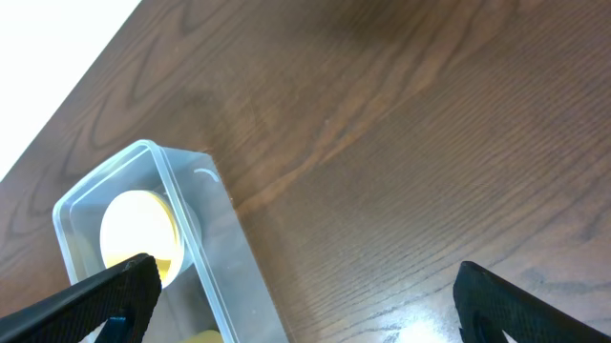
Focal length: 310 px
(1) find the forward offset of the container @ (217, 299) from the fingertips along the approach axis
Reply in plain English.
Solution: The container @ (217, 299): 12.9 centimetres.
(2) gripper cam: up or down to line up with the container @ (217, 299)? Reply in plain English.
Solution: It has to go down to point at the container @ (217, 299).
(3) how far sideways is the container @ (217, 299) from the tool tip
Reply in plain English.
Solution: 7.7 centimetres left or so.
